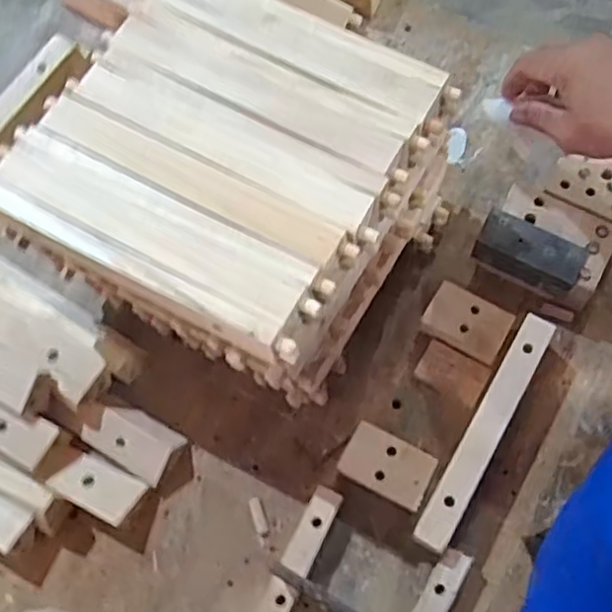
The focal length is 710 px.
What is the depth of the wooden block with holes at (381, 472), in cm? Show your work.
Opposite edges: (346, 445), (428, 487)
True size ~ 8.1 cm
Apparent size = sqrt((428 - 346)**2 + (487 - 445)**2) = 92 px
Distance = focal length * true size / apparent size = 710 * 8.1 / 92 = 62.5 cm
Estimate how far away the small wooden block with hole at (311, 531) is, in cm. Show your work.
Opposite edges: (330, 489), (292, 571)
True size ~ 7.8 cm
Apparent size = sqrt((330 - 292)**2 + (571 - 489)**2) = 90 px
Distance = focal length * true size / apparent size = 710 * 7.8 / 90 = 61.5 cm
